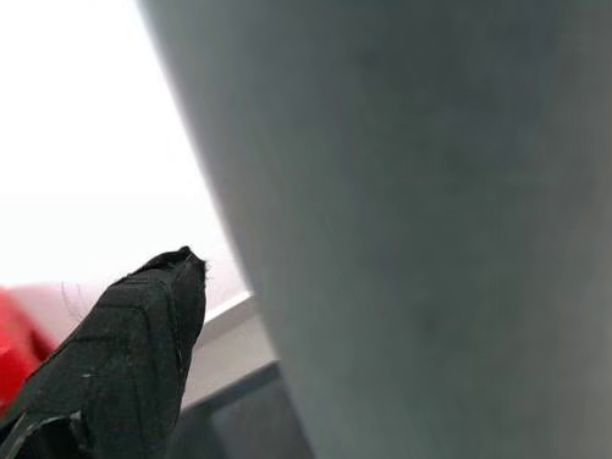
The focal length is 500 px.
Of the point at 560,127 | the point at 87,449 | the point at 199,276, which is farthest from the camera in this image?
the point at 199,276

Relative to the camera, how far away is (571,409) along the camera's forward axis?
0.134ft

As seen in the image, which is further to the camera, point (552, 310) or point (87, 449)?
point (87, 449)

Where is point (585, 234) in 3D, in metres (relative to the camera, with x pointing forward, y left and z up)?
(0.035, -0.020, 0.000)

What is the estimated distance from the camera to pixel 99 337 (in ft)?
0.240

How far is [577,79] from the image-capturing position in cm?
3.1

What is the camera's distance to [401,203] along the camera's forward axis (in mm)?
36

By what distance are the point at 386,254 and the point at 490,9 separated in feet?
0.061

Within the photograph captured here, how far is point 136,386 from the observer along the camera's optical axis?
0.072m

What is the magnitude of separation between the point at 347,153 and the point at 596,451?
0.035 m

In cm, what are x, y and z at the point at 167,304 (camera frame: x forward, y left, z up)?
(8.3, 2.3, -1.3)

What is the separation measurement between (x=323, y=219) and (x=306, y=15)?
0.050ft

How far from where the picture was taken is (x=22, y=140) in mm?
814

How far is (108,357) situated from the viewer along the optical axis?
6.9cm

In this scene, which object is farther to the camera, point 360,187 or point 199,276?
point 199,276

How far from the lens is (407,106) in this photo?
3.3 cm

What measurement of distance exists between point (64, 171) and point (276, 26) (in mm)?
880

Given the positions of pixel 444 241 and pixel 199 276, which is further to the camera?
pixel 199 276

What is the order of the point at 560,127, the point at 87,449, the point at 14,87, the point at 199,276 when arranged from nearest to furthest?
the point at 560,127 → the point at 87,449 → the point at 199,276 → the point at 14,87

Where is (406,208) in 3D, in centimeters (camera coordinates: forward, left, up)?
(3.6, -0.7, 0.2)

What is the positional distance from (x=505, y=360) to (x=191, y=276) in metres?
0.071

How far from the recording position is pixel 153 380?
76mm
